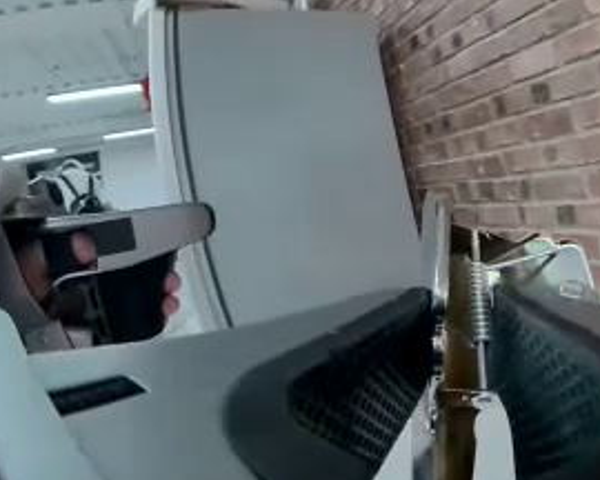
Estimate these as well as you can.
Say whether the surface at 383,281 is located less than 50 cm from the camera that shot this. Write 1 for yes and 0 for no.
0

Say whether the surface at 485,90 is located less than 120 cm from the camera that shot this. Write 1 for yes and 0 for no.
1

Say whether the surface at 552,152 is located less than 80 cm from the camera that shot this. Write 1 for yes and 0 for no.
1

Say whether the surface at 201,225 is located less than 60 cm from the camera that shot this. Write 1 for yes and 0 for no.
1

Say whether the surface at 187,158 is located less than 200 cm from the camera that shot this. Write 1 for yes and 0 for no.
1

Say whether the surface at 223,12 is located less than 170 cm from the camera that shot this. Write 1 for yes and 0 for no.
1

